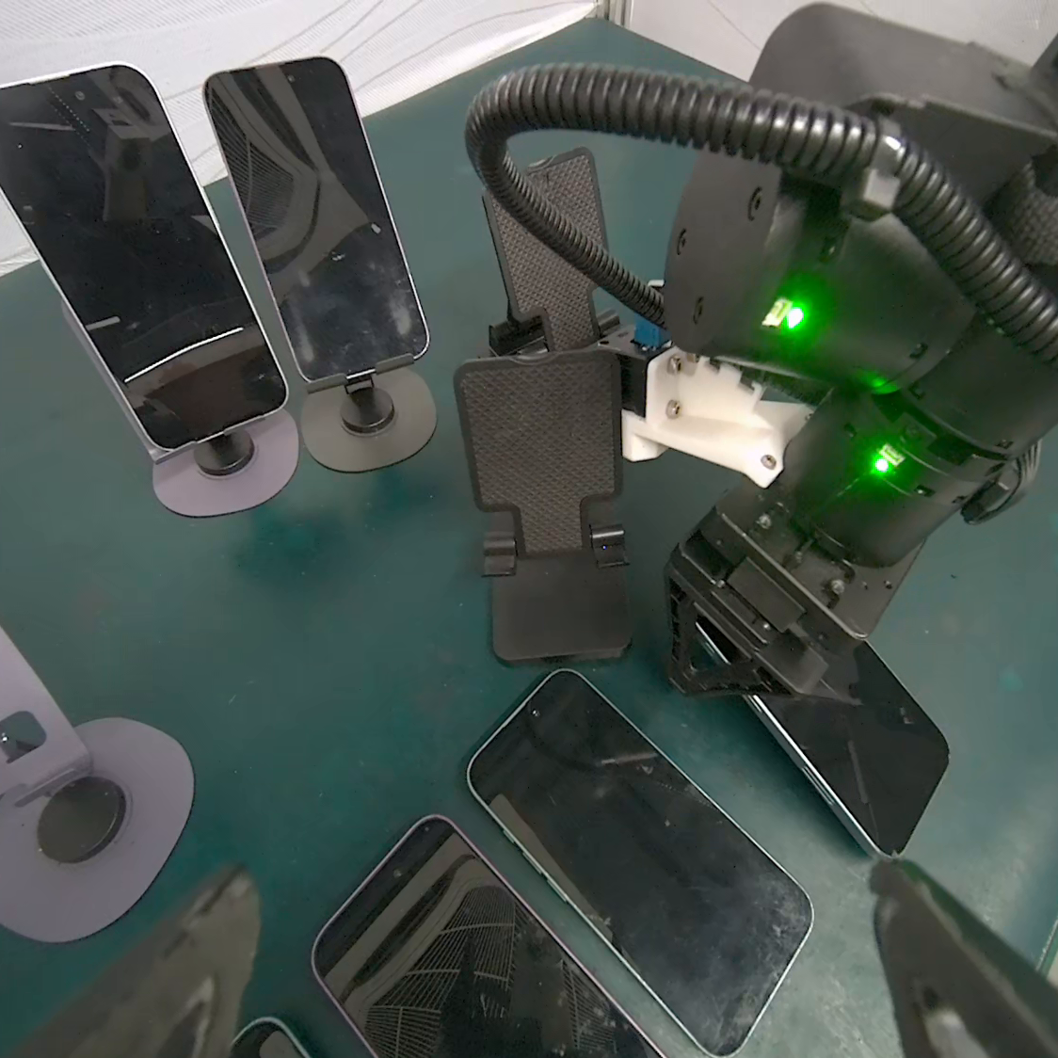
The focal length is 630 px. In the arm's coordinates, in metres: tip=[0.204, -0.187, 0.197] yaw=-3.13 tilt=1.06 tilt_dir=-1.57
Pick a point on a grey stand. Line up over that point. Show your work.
Grey stand: pixel (370, 421)
Going straight down, the gripper lands at: (547, 965)
Gap right in the image: about -0.110 m
Gap up in the image: about 0.268 m
Image right, in the arm's axes = (cos(yaw), sin(yaw)) = (cos(-3.13), sin(-3.13)) = (-1.000, -0.012)
Image up, in the arm's axes = (-sin(yaw), cos(yaw)) = (0.012, -1.000)
Move = gap right * image right + gap up * image up = -0.110 * (-1.000, -0.012) + 0.268 * (0.012, -1.000) = (0.113, -0.267) m
Goal = tip + move = (0.204, -0.187) + (0.113, -0.267) = (0.317, -0.454) m
Distance to move = sqrt(0.113^2 + (-0.267)^2) = 0.290 m
Lined up before the move (within 0.02 m)? 0.290 >= 0.02, so no
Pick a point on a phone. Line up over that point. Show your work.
Phone: pixel (697, 907)
Going straight down, the gripper lands at: (547, 965)
Gap right in the image: about 0.062 m
Gap up in the image: about 0.018 m
Image right, in the arm's axes = (cos(yaw), sin(yaw)) = (cos(-3.13), sin(-3.13)) = (-1.000, -0.012)
Image up, in the arm's axes = (-sin(yaw), cos(yaw)) = (0.012, -1.000)
Move = gap right * image right + gap up * image up = 0.062 * (-1.000, -0.012) + 0.018 * (0.012, -1.000) = (-0.062, -0.019) m
Goal = tip + move = (0.204, -0.187) + (-0.062, -0.019) = (0.142, -0.206) m
Distance to move = sqrt((-0.062)^2 + (-0.019)^2) = 0.065 m
Lined up before the move (within 0.02 m)? 0.065 >= 0.02, so no
